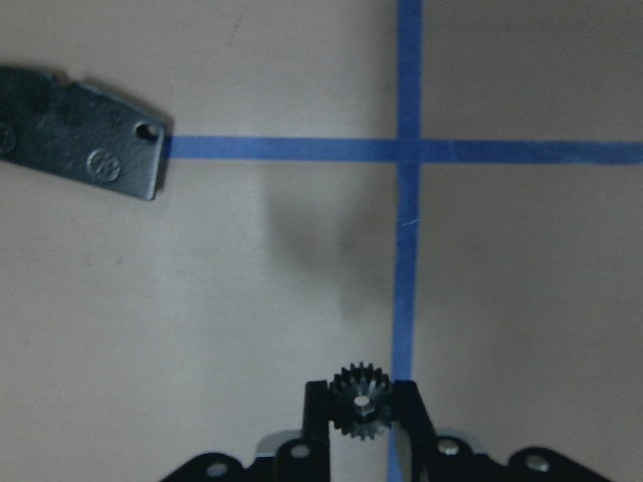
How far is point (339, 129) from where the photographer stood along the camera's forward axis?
0.199 meters

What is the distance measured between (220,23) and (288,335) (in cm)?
14.2

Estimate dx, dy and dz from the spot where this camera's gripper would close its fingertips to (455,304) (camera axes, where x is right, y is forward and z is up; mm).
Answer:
(49, 58, 28)

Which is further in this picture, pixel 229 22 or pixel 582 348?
pixel 582 348

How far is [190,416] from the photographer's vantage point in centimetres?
24.0

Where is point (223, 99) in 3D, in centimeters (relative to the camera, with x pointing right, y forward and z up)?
(-4.3, 19.8, 6.1)

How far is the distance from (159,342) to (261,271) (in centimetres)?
6.4

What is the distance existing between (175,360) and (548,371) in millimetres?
183

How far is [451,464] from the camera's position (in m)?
0.107

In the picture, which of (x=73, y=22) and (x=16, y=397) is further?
(x=16, y=397)

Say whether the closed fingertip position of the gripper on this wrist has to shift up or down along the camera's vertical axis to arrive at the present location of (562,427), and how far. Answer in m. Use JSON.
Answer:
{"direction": "down", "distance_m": 0.036}

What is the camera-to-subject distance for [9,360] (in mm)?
235

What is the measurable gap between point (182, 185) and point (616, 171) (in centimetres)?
18.9

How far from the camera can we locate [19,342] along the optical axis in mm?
232

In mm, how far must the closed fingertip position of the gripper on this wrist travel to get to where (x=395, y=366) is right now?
71

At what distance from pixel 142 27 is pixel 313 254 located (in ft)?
0.392

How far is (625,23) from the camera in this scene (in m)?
0.184

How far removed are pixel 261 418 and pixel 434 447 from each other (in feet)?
0.472

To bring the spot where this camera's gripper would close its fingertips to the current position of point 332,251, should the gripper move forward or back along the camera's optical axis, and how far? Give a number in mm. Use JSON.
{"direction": "forward", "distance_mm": 54}

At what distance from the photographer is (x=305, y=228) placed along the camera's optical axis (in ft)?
0.694

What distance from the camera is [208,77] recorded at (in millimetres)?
196

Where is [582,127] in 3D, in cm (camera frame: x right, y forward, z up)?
(10.8, 19.5, 4.9)

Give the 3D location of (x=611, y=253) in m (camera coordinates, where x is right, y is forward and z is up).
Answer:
(0.129, 0.209, -0.005)

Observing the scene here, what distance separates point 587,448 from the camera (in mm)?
237
